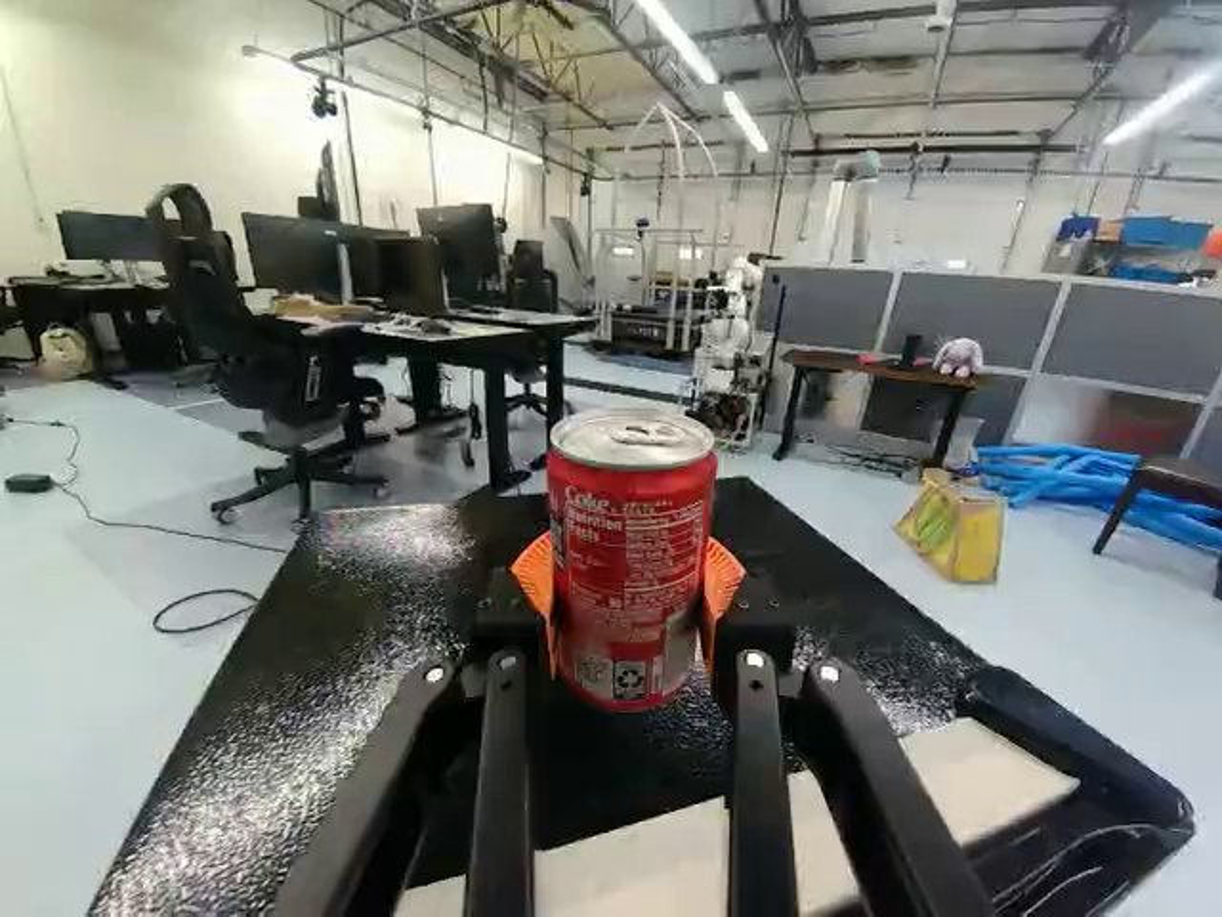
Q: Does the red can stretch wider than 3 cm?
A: Yep.
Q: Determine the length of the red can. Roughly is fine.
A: 11 cm.
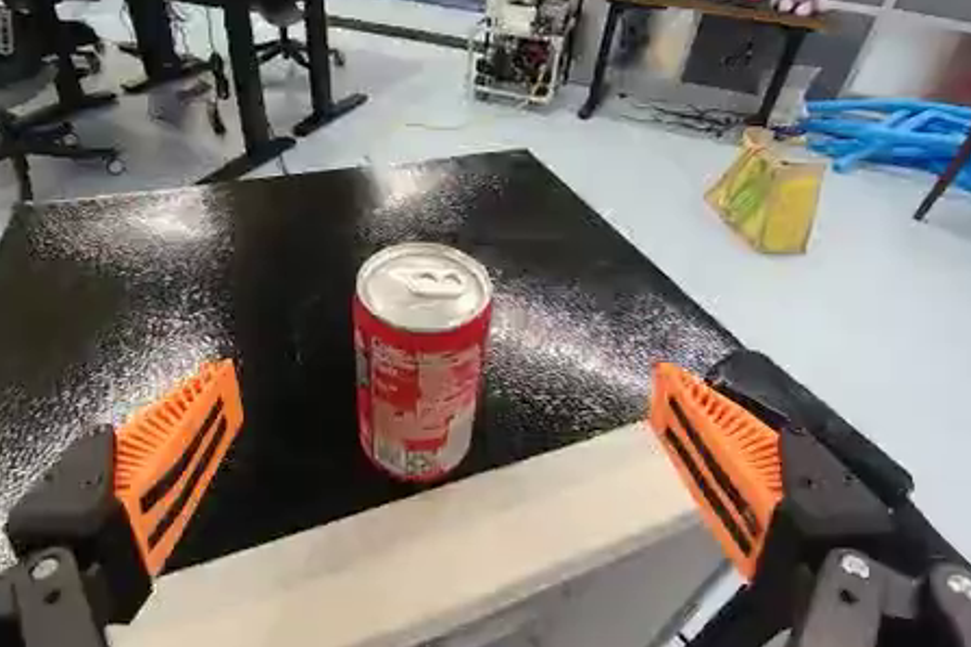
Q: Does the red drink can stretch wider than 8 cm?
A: Nope.
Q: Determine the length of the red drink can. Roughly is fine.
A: 11 cm.
